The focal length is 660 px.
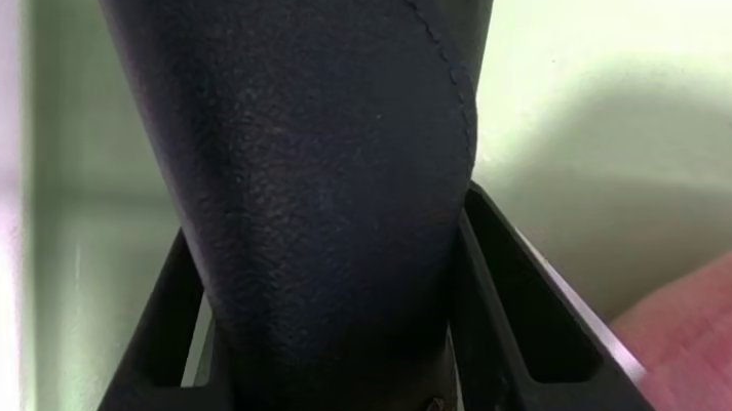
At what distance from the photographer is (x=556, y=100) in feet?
0.493

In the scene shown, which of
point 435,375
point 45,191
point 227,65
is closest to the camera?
point 227,65

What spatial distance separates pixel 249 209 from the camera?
0.255 ft

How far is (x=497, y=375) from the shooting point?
8.2 cm

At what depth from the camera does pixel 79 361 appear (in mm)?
151

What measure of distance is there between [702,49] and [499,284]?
3.42 inches

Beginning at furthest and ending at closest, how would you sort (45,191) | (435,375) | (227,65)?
1. (45,191)
2. (435,375)
3. (227,65)

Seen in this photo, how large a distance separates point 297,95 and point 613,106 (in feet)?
0.323

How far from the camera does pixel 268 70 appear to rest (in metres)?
0.073

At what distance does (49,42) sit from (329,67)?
0.084 m

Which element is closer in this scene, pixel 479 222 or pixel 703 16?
pixel 479 222

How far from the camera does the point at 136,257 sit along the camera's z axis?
14.6 centimetres

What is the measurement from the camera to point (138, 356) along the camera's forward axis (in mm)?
80

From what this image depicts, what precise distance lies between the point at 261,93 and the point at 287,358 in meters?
0.035

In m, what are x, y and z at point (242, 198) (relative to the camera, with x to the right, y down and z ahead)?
(-0.015, -0.001, 0.077)

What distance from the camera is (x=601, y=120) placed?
0.153 m

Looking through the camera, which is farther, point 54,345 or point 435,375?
point 54,345

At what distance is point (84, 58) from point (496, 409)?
0.105 m

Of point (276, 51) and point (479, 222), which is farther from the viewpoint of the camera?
point (479, 222)

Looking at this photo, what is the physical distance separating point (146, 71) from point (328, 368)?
46 mm

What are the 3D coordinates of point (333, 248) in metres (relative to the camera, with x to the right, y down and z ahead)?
(-0.004, 0.006, 0.085)

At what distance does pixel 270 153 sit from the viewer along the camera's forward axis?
0.076 m

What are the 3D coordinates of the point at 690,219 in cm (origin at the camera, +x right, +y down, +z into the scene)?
(7.5, 0.3, 16.3)
